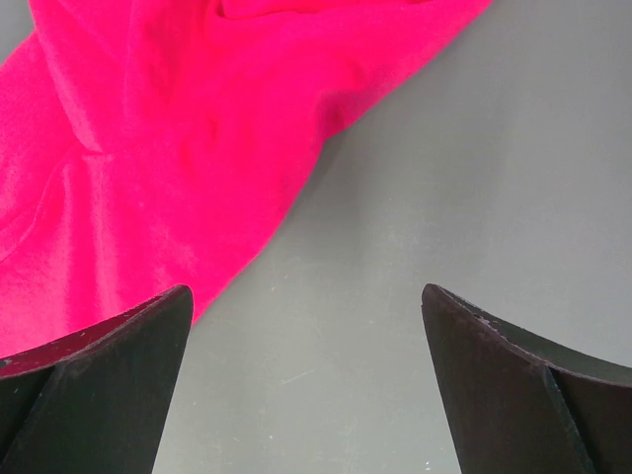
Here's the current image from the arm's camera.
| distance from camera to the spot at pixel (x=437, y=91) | 20cm |
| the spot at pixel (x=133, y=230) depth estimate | 19cm |
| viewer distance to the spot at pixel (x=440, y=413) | 25cm |
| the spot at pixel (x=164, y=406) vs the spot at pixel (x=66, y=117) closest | the spot at pixel (x=164, y=406) |
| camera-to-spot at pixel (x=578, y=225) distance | 22cm |
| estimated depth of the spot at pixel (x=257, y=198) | 19cm |
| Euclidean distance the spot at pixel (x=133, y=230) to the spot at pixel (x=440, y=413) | 22cm |
